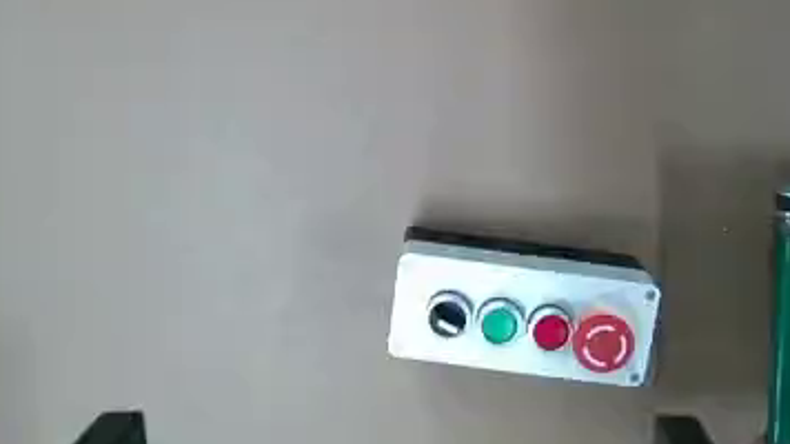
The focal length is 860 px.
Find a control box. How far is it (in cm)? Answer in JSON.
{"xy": [480, 303], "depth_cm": 55.4}
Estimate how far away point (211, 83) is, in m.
0.597
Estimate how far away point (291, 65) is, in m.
0.596
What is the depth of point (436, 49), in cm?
59.5
